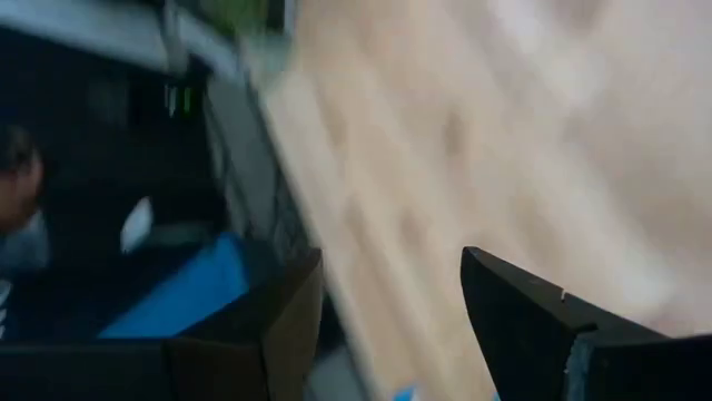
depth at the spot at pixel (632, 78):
0.252 m
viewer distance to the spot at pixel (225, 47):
0.620 m
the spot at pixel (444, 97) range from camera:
0.358 m
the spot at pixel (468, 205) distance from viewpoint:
0.341 m
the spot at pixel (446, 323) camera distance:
0.361 m
